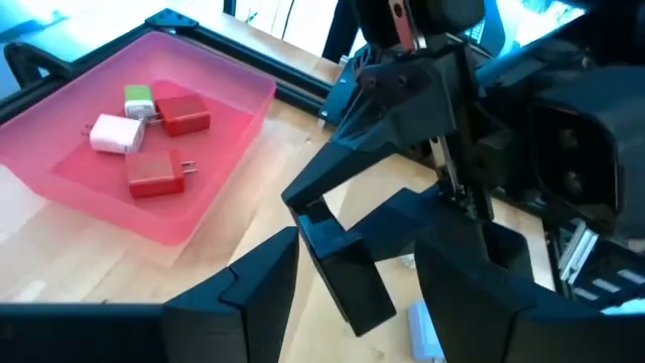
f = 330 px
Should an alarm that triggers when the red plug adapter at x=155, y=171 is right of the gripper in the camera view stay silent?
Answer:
yes
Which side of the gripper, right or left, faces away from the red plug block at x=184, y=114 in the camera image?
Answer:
right
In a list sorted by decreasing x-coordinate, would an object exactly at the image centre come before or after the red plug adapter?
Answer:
before
